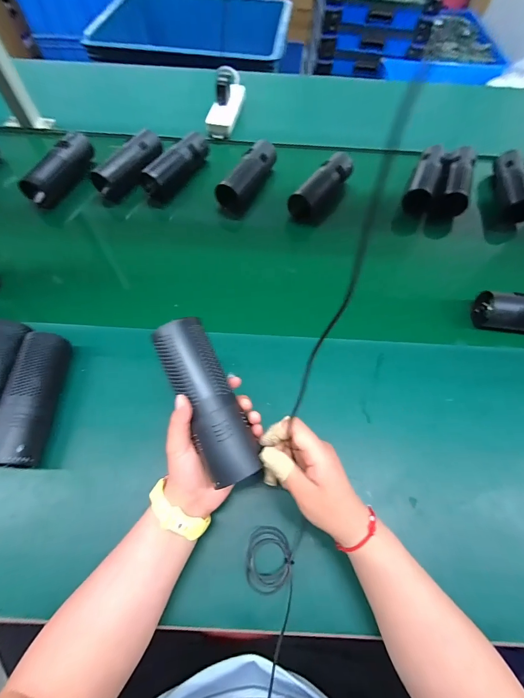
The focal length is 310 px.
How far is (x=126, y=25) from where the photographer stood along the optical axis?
3.758ft

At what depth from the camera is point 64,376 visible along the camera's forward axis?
416mm

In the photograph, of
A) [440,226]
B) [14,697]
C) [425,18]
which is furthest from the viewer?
[425,18]

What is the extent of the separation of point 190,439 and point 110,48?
4.374 feet

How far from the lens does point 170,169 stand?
2.014 feet

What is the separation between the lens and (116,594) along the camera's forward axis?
0.906 ft

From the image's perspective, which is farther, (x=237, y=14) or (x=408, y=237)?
(x=237, y=14)

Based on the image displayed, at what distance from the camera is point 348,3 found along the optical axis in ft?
4.167

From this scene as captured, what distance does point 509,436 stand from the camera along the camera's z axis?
0.458 metres

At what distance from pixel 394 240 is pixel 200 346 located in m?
0.599

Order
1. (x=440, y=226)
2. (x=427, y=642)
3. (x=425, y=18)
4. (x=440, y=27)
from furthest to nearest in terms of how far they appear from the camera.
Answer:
(x=440, y=27), (x=425, y=18), (x=440, y=226), (x=427, y=642)

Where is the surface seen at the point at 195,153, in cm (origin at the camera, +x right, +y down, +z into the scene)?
(-13.7, -40.2, 64.0)

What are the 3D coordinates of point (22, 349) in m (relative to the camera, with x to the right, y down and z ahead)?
(-0.299, 0.000, 0.389)

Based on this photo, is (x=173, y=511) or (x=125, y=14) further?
(x=125, y=14)

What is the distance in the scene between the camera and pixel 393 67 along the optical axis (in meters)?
1.420

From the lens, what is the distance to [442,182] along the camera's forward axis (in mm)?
620

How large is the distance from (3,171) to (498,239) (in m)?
1.103

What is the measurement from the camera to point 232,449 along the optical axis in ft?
0.928

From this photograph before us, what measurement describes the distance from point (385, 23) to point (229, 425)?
1.814m

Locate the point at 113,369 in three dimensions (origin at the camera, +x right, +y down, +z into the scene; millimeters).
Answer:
(-218, 30, 459)

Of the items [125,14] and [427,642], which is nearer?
[427,642]

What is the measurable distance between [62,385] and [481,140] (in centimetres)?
163.8

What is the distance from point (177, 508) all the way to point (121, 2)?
1.618 metres
